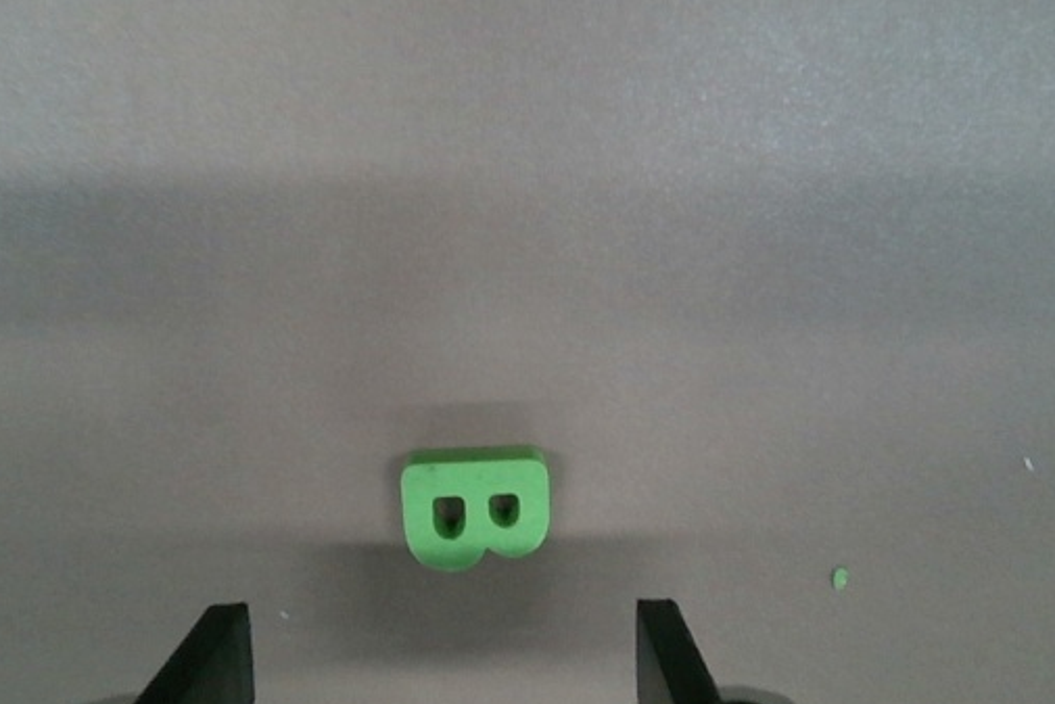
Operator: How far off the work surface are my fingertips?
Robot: 0.018 m.
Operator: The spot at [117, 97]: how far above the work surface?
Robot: 0.000 m.
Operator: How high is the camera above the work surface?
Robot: 0.168 m.
